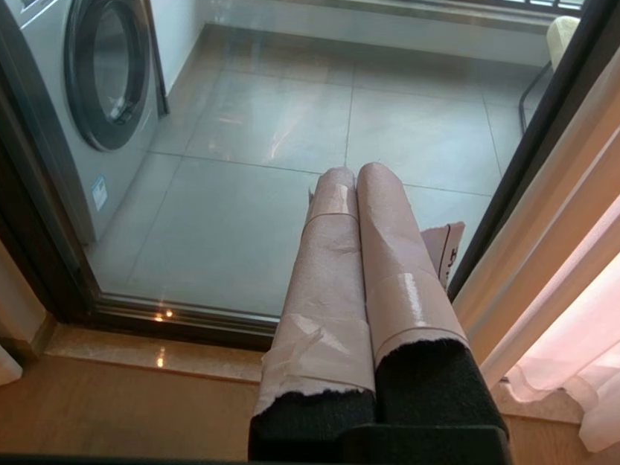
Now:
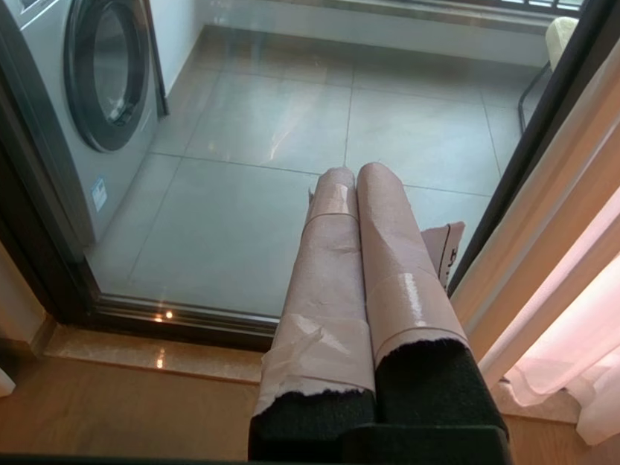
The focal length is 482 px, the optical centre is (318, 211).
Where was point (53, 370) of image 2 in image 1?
[54, 370]
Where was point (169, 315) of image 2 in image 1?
[169, 314]
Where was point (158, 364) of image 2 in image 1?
[159, 363]
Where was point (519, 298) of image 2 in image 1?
[520, 298]
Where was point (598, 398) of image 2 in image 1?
[601, 402]
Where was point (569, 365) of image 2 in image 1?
[568, 365]
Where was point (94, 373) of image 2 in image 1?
[94, 372]
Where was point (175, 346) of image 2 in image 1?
[175, 345]
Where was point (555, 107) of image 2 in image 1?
[557, 107]
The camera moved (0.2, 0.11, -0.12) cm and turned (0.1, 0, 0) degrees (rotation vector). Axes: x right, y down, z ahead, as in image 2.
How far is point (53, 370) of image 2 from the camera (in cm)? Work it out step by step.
Match in image 1: (54, 370)
Lens distortion: small
With the camera's turn undone = (54, 370) rotated by (-0.1, 0, 0) degrees = (54, 371)
Disparity in x = 54 - 53 = 1 px, too small to triangulate
Depth ≈ 103.5 cm
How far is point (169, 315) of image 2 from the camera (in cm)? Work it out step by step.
Match in image 1: (169, 314)
Lens distortion: small
With the camera's turn undone = (169, 314) rotated by (-0.1, 0, 0) degrees = (169, 315)
Disparity in x = 169 - 169 = 0 px, too small to triangulate
Depth ≈ 107.0 cm
